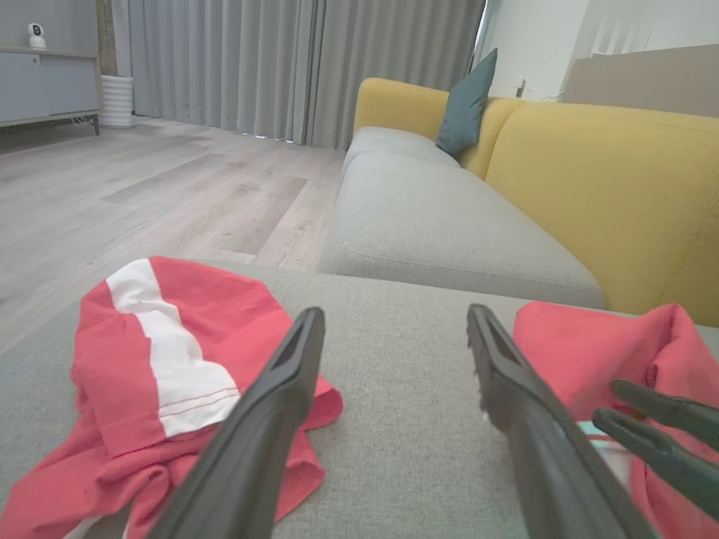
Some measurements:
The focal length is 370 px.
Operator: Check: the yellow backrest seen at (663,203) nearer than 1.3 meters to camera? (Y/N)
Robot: Y
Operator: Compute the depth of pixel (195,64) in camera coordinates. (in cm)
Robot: 341.8 centimeters
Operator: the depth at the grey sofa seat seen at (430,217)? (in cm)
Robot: 78.6 centimeters
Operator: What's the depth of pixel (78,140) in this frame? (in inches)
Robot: 95.6 inches
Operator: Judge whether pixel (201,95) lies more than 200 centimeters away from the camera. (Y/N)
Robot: Y
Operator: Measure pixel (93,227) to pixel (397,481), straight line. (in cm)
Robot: 149.8 centimeters
